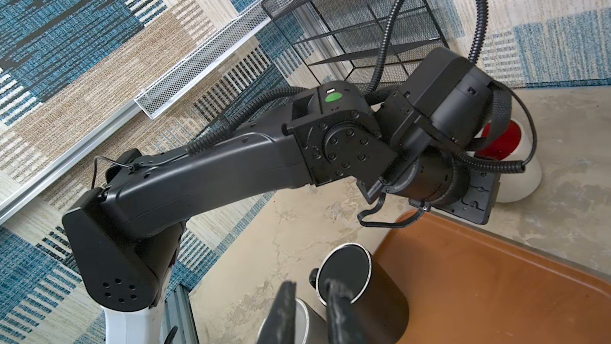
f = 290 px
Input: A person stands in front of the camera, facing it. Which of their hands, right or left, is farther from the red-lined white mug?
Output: right
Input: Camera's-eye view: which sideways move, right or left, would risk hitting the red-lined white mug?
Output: right
